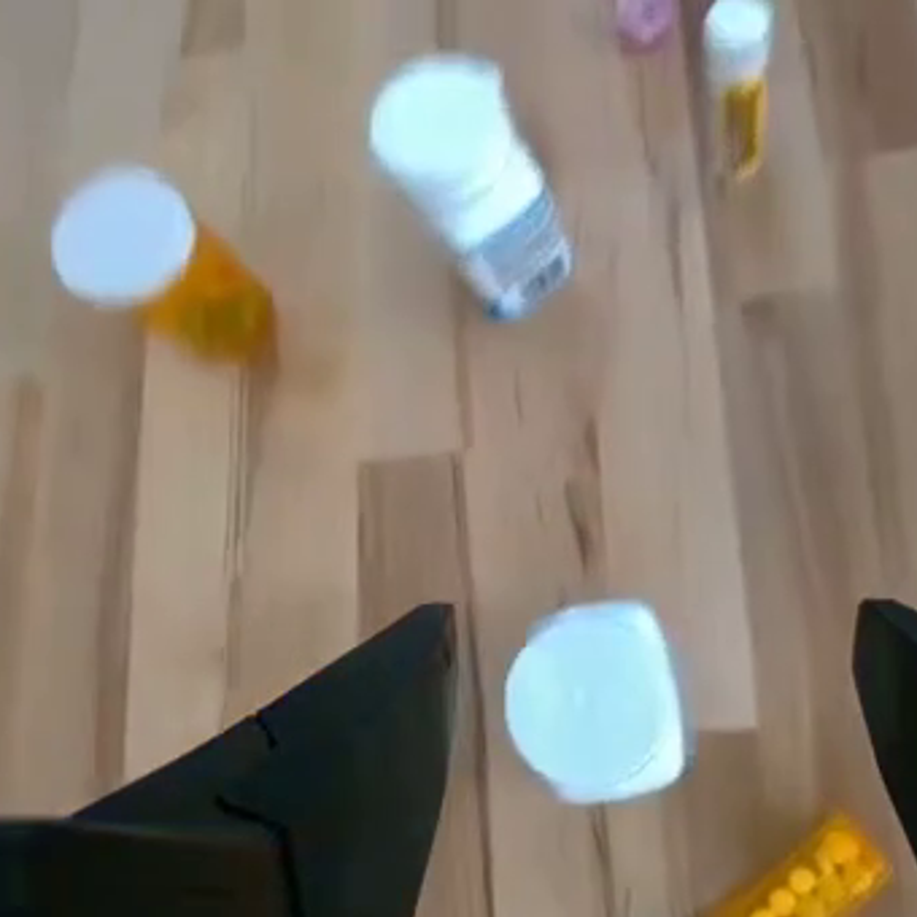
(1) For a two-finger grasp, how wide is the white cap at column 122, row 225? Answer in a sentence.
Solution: It's about 4.6 cm across.
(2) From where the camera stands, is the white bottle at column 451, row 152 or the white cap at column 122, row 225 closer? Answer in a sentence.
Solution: It looks like the white bottle is nearer.
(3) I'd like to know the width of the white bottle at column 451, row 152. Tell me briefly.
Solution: The white bottle at column 451, row 152: about 3.8 cm.
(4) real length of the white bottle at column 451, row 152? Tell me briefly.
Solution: Estimated 9.3 cm.
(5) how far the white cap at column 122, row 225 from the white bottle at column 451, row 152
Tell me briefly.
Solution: approx 11.6 cm
